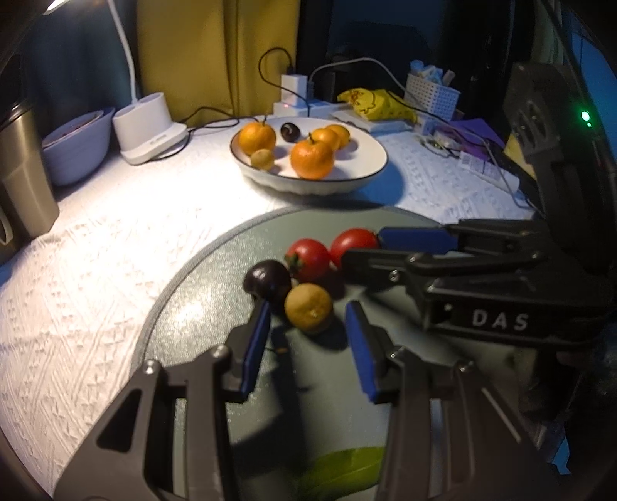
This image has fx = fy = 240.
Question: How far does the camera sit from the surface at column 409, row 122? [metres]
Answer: About 0.394 m

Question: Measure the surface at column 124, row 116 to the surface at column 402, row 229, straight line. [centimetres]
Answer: About 37.0 cm

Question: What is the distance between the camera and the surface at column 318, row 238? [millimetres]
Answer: About 183 mm

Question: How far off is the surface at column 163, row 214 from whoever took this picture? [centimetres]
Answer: About 18.9 cm

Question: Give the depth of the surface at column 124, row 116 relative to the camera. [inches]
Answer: About 8.6 in

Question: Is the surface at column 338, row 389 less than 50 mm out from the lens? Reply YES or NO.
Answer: NO

